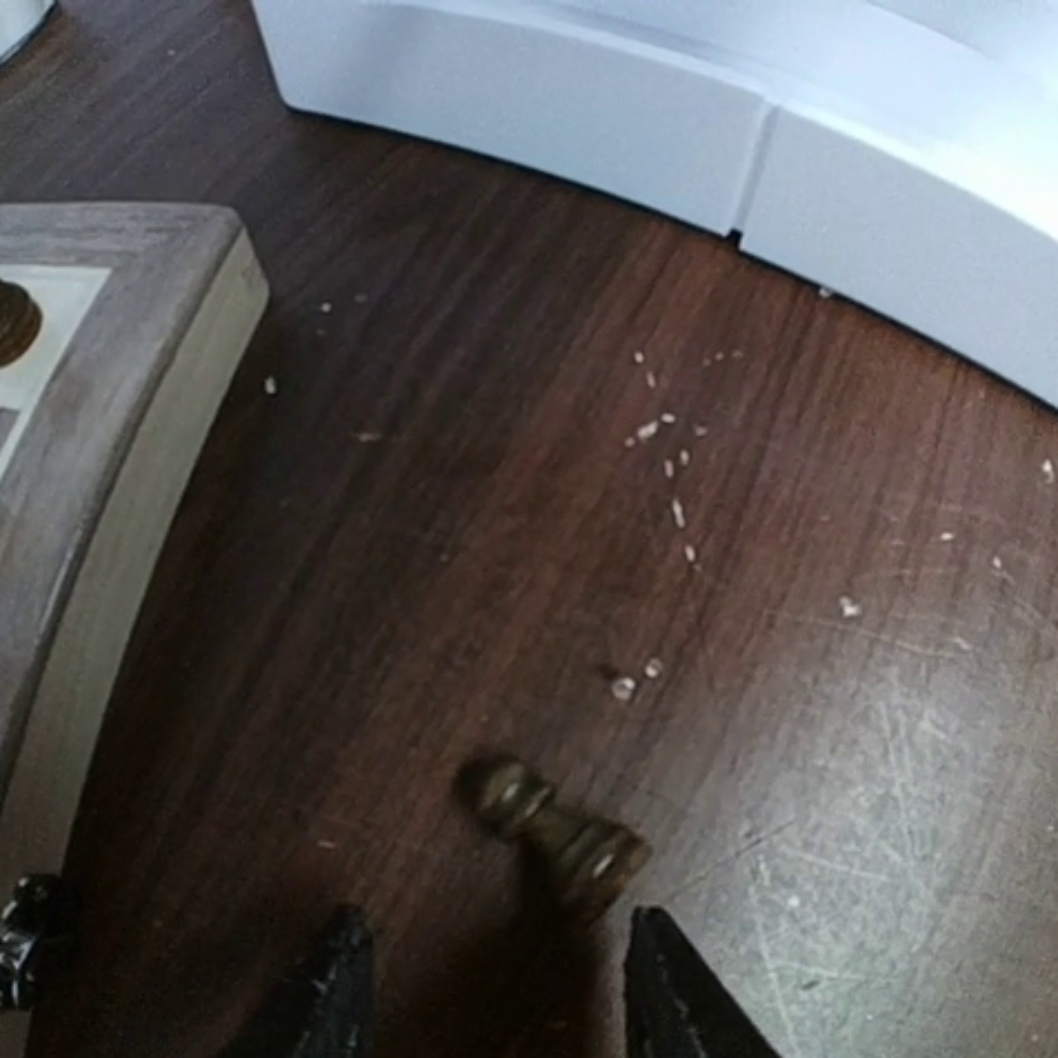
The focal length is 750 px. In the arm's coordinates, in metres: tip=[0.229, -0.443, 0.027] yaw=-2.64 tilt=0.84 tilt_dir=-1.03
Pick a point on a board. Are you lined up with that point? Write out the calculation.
Board: at (70, 443)
Where the gripper would land if it went straight down: (505, 934)
Offset right in the image ≈ -0.074 m
Offset up in the image ≈ 0.074 m
Image right, in the arm's axes = (cos(yaw), sin(yaw)) = (cos(-2.64), sin(-2.64)) = (-0.877, -0.481)
Image up, in the arm's axes = (-sin(yaw), cos(yaw)) = (0.481, -0.877)
Move = offset right × image right + offset up × image up = -0.074 × (-0.877, -0.481) + 0.074 × (0.481, -0.877) = (0.100, -0.029) m
Goal = tip + move = (0.229, -0.443) + (0.100, -0.029) = (0.329, -0.472) m
Length of the move = √(0.100² + (-0.029)²) = 0.104 m
Lined up (within 0.02 m)? 0.104 ≥ 0.02, so no
